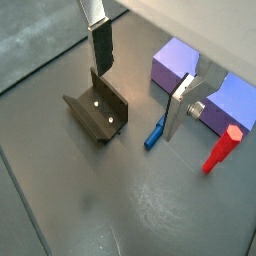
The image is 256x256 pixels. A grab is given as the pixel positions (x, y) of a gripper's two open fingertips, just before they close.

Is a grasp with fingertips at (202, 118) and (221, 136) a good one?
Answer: No

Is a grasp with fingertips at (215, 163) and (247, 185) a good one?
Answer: No

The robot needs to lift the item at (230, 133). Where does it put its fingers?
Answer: [[212, 134], [236, 159]]

